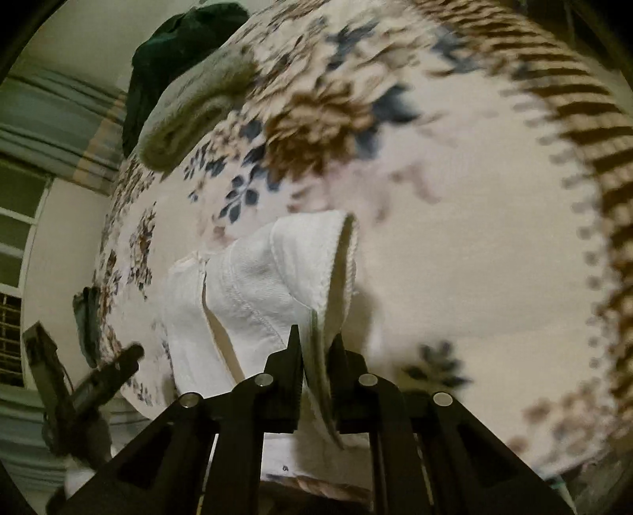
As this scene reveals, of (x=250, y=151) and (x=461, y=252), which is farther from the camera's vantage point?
(x=250, y=151)

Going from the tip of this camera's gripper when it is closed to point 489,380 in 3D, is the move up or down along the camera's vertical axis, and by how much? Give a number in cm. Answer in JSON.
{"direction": "down", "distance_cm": 4.7}

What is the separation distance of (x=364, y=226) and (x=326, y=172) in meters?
0.075

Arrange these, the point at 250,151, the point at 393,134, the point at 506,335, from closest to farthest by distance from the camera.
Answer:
the point at 506,335 < the point at 393,134 < the point at 250,151

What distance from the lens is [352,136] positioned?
222mm

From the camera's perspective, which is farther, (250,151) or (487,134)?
(250,151)

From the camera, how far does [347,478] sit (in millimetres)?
151

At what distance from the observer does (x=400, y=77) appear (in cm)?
19.8

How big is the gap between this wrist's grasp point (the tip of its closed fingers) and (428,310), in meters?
0.092

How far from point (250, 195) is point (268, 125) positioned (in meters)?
0.122

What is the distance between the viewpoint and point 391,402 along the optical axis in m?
0.062

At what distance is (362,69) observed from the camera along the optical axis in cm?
22.7

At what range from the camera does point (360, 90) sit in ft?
0.738

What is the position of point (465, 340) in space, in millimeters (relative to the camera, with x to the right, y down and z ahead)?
(113, 52, 150)

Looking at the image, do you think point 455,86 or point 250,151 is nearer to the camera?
point 455,86

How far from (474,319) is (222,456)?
0.579ft

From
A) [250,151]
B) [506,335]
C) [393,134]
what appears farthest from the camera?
[250,151]

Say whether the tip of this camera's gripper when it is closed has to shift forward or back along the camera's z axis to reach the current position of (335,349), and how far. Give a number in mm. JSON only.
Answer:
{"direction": "back", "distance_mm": 34}

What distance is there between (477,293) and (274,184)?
234mm

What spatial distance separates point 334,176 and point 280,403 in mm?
209

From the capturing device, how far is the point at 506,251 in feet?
0.458

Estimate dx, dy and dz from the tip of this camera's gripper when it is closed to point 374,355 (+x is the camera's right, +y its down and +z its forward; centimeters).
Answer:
(4.6, 3.1, 5.1)

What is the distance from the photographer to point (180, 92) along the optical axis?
368 mm

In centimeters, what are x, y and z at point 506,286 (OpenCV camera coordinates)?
(14.3, 1.2, 13.8)

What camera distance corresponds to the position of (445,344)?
157 mm

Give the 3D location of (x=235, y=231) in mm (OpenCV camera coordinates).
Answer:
(-95, -47, 282)

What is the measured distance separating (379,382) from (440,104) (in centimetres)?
24.7
